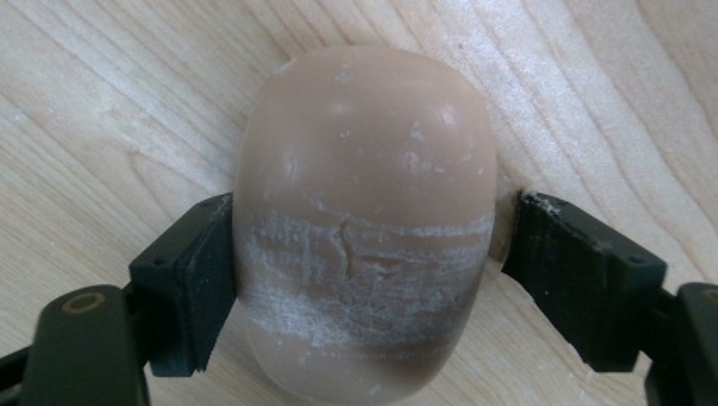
Determine whether the wooden table at pixel (102, 93) is located at a distance greater than 5.6 cm from the camera. Return JSON.

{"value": true}

How far away does the surface at (629, 244) sit from the point where this was shot (centimetres)? Return JSON.

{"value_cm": 6.7}

Depth estimate for the surface at (138, 274), please. Answer in centimetres. Return JSON.

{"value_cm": 6.1}

how far the surface at (383, 195) from the wooden table at pixel (102, 93)
Answer in centimetres. Return JSON.

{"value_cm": 7.5}

Which one's further back, the surface at (403, 220) or the surface at (70, 232)? Return JSON.

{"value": "surface at (70, 232)"}

Distance of the surface at (383, 195) from the lens (centimetres)? Return JSON.

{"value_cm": 6.6}

how far is the surface at (403, 220) from the surface at (629, 244) in real life
Answer in centimetres. Return JSON.

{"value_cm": 4.2}

is the surface at (446, 274) closer than 10 cm to the camera
Return JSON.

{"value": true}

